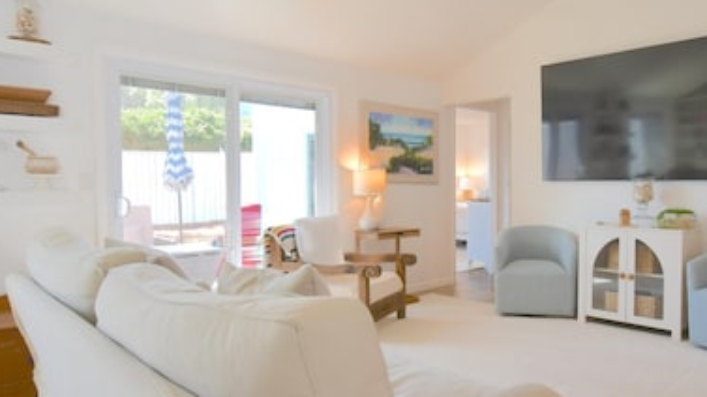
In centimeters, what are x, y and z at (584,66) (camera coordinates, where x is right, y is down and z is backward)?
(208, -120, -464)

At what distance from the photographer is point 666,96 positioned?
407 cm

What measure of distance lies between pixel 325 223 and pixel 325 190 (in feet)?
2.41

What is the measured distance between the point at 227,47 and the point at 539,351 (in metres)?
3.41

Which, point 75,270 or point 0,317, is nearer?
point 75,270

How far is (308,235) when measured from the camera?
449 cm

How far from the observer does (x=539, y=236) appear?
190 inches

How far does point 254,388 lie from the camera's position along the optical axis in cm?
95

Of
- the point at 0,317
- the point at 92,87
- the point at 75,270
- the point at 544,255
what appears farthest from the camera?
the point at 544,255

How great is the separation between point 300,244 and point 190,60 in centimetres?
165

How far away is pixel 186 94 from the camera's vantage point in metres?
4.55

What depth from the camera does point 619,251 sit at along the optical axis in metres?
4.03

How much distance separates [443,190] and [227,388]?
5.29 m

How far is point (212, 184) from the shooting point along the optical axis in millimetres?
4647

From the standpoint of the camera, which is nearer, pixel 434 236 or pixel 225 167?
pixel 225 167

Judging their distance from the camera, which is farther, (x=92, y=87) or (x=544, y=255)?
(x=544, y=255)

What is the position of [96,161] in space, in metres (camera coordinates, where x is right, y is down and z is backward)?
(-1.72, -0.25, -4.06)

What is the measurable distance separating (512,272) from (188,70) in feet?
10.2

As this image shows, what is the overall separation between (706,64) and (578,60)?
1108 millimetres

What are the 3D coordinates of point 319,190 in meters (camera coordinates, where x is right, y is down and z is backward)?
(-0.29, -0.08, -5.33)

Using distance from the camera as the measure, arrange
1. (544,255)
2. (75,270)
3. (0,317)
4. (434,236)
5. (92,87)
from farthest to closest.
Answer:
(434,236) → (544,255) → (92,87) → (0,317) → (75,270)

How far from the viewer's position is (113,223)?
4119 millimetres

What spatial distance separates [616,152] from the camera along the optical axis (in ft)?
14.6
